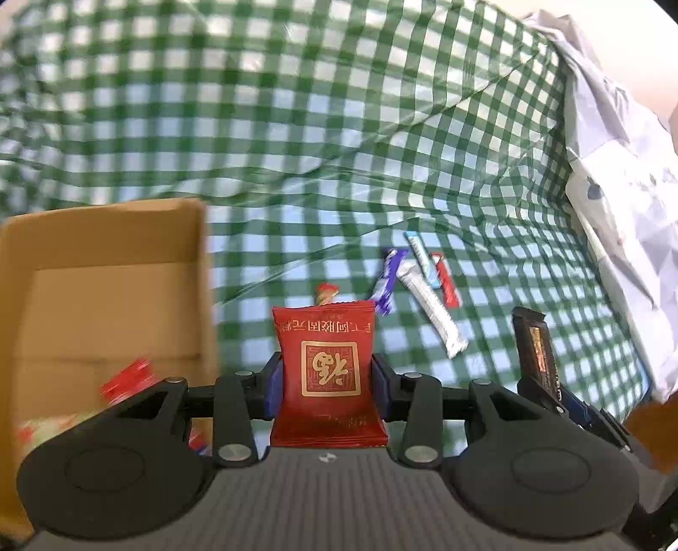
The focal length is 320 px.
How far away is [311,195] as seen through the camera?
0.514 m

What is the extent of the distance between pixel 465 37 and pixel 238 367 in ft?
2.202

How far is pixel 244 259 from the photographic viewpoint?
431 millimetres

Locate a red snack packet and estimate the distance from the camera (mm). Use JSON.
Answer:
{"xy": [328, 365], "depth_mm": 132}

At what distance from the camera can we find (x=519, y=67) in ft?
1.627

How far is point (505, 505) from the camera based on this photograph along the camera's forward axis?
0.039 meters

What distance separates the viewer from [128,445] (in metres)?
0.051

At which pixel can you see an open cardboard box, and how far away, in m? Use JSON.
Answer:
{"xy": [126, 262], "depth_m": 0.341}

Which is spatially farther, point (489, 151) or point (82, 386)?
point (489, 151)

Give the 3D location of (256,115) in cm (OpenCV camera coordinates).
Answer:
(-13.0, -25.6, 44.8)

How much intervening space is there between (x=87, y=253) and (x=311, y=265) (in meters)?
0.312

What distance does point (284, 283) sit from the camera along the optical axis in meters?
0.424

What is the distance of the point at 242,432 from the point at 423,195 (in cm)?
60.0

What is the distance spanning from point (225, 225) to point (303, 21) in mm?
348

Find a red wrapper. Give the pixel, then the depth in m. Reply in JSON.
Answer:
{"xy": [128, 382], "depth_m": 0.262}

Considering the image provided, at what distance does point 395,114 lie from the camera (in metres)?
0.490

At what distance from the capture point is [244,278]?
41.4 centimetres

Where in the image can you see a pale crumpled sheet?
(616,190)

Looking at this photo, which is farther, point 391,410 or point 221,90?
point 221,90

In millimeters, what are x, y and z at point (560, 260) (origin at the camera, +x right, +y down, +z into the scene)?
(533, -39, 625)

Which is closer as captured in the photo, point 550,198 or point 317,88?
point 317,88
